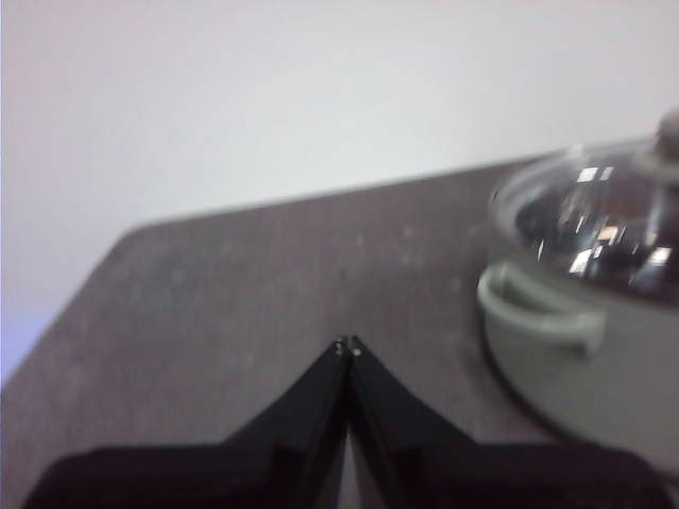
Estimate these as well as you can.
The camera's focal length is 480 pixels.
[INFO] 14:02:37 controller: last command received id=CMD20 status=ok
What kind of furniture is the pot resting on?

Table

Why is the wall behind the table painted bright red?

It isn't red; it's pale.

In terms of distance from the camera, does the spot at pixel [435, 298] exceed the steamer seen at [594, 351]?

yes

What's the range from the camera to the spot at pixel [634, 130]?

81.5 centimetres or so.

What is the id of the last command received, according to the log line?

CMD20

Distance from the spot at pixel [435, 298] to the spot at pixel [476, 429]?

About 16.6 centimetres.

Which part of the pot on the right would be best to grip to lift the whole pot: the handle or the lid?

Handle

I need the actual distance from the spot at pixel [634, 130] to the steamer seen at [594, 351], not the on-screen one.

Roughly 71.1 centimetres in a straight line.

